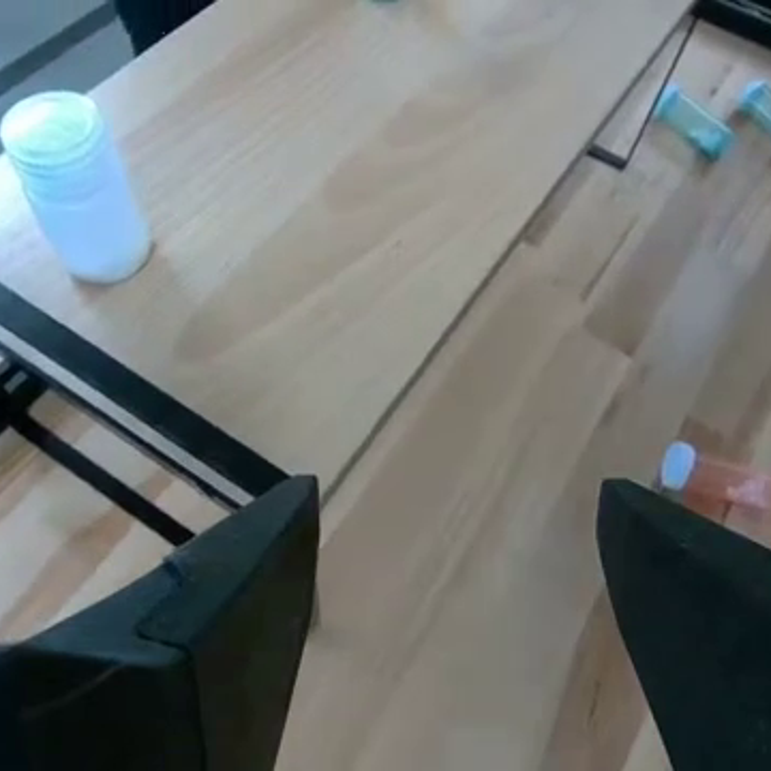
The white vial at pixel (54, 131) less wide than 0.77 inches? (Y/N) N
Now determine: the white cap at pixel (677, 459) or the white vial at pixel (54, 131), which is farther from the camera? the white cap
